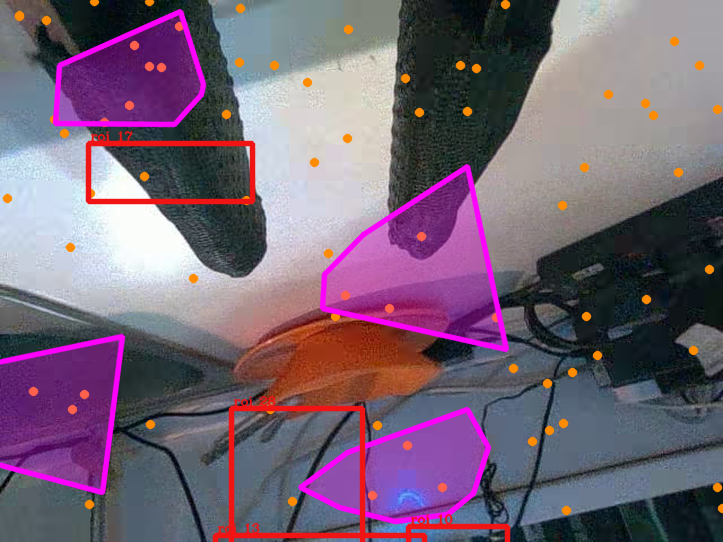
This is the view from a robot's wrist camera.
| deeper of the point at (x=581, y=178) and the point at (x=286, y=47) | the point at (x=581, y=178) |
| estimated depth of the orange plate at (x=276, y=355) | 47 cm |
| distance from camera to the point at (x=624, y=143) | 25 cm |
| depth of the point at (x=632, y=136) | 24 cm |
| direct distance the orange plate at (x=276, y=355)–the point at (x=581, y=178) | 32 cm |
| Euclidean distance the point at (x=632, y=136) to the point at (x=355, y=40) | 17 cm |
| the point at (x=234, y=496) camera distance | 61 cm |
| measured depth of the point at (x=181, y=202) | 7 cm |
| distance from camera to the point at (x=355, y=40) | 15 cm |
